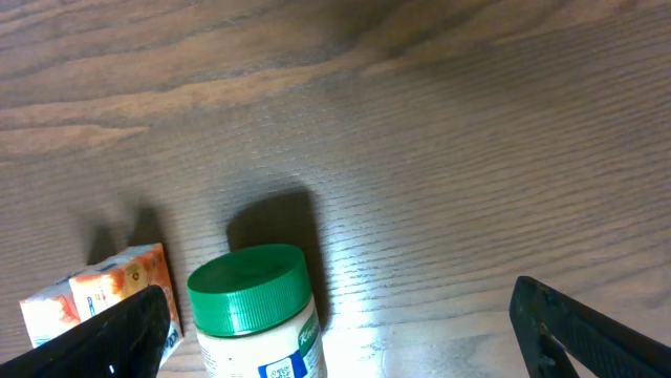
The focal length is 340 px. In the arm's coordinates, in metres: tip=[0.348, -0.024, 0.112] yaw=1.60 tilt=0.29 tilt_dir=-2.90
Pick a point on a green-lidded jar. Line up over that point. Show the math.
Green-lidded jar: pixel (250, 290)
Going straight down, the gripper lands at: (345, 215)
Offset right in the image ≈ -0.043 m
Offset up in the image ≈ -0.022 m
Image right, in the arm's axes = (cos(yaw), sin(yaw)) = (cos(1.60), sin(1.60)) = (-0.029, 1.000)
Image up, in the arm's axes = (-sin(yaw), cos(yaw)) = (-1.000, -0.029)
Move = offset right · image right + offset up · image up = -0.043 · (-0.029, 1.000) + (-0.022) · (-1.000, -0.029) = (0.023, -0.042) m
Goal = tip + move = (0.348, -0.024) + (0.023, -0.042) = (0.371, -0.066) m
Distance to move = √(0.023² + (-0.042)²) = 0.048 m
Already lined up (within 0.02 m)? 0.048 ≥ 0.02, so no
